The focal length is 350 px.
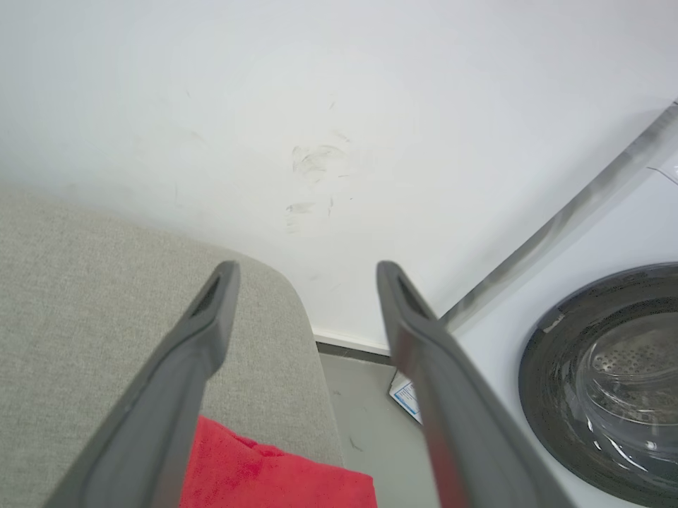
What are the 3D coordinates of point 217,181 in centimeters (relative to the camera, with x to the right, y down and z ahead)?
(-19.7, -11.8, 54.4)

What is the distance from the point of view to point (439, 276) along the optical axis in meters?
0.831

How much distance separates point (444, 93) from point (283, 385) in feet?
1.653

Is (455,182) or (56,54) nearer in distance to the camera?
(56,54)

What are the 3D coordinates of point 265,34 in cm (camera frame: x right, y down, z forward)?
(-9.7, -29.3, 44.5)

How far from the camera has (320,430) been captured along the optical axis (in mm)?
325

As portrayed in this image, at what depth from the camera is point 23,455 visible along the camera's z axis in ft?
0.574

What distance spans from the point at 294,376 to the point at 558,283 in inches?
24.25

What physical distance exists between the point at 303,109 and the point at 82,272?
1.229 feet

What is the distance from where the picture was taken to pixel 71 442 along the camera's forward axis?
0.194m

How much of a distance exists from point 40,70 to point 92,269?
1.005ft

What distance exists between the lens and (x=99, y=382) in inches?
9.00

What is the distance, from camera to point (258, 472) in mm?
236

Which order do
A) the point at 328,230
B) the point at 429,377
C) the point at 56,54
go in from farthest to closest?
the point at 328,230 > the point at 56,54 > the point at 429,377

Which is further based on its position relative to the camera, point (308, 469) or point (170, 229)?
point (170, 229)

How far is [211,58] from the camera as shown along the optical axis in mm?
442

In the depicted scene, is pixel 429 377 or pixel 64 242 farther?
pixel 64 242

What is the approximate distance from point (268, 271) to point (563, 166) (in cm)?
63.8

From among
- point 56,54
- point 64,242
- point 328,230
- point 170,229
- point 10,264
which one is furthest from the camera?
point 328,230

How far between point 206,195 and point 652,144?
832 mm

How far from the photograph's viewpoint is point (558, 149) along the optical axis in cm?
70.1

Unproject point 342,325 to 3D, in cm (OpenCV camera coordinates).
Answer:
(0.6, 17.3, 84.3)

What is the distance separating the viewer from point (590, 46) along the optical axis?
1.934 feet
